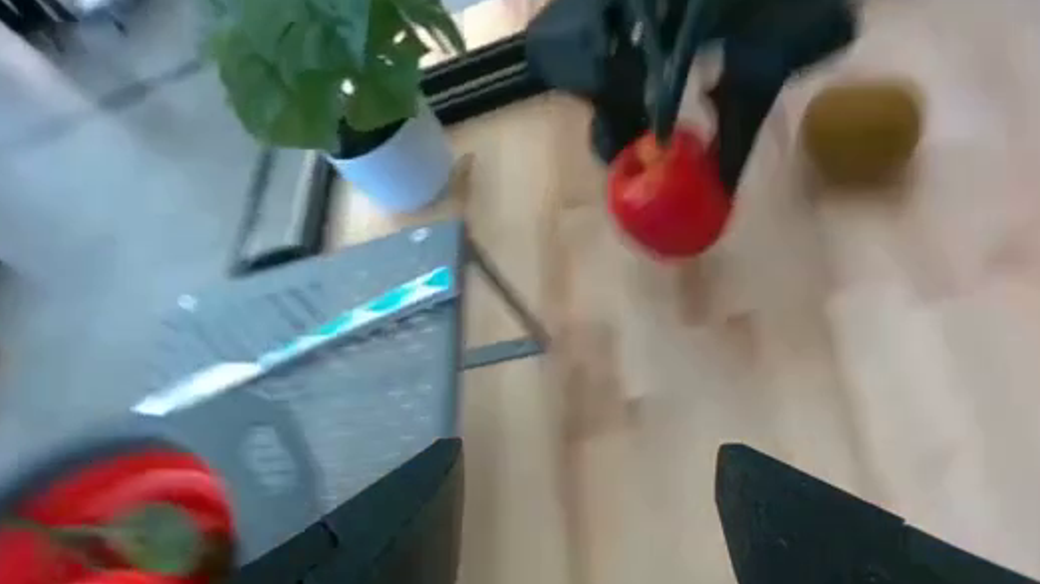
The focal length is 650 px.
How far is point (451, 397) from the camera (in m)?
0.303
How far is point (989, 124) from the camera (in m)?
0.410
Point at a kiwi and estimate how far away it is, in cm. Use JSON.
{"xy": [861, 118], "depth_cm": 39.2}
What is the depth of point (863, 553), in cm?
6.8
